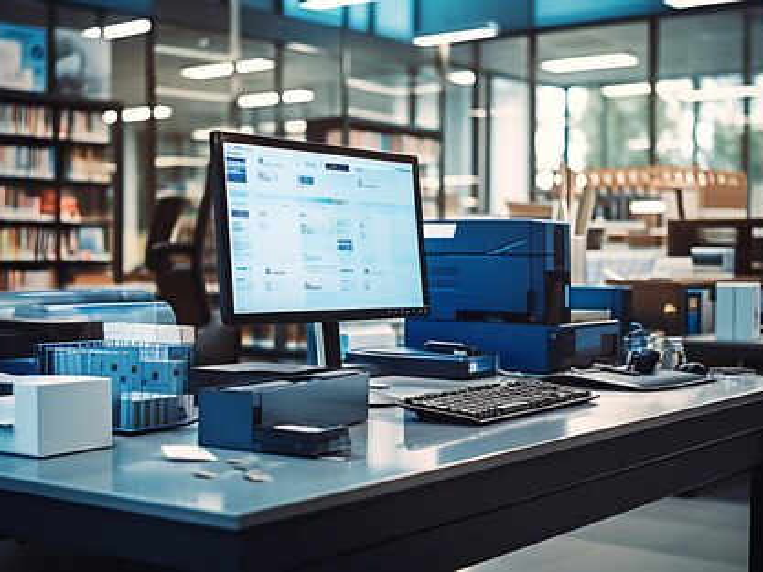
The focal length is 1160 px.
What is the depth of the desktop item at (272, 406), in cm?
176.3
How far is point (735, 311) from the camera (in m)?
4.355
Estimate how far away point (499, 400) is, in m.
2.086
